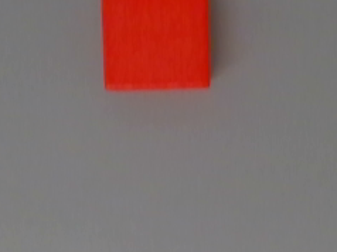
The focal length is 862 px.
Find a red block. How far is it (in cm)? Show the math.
Pixel: (156, 37)
Opposite edges: (103, 37), (211, 33)
Size in pixels = sqrt((211 - 103)^2 + (37 - 33)^2) = 108 px
Physical size: about 4.6 cm
Distance = focal length * physical size / size in pixels = 862 * 4.6 / 108 = 36.7 cm
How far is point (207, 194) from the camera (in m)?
0.39
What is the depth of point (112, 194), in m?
0.39
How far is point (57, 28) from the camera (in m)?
0.38
